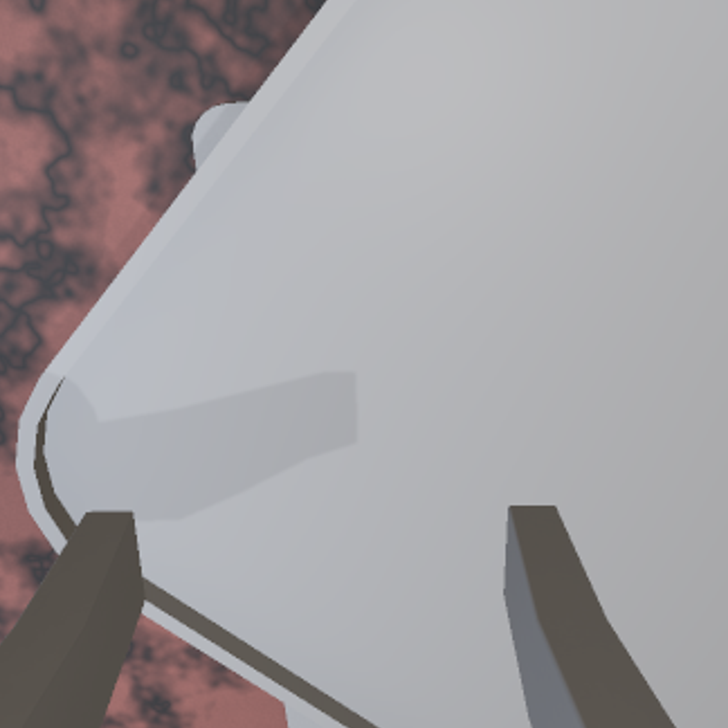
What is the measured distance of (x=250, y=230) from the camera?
0.213 meters

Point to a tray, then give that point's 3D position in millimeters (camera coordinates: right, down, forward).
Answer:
(578,320), at (50, -10, 220)

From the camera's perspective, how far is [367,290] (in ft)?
0.715

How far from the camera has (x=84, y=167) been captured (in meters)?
0.213

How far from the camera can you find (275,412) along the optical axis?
0.760 feet

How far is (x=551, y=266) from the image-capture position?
8.44 inches

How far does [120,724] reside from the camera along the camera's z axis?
0.925 ft

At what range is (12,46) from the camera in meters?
0.202

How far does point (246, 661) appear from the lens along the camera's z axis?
25.6cm
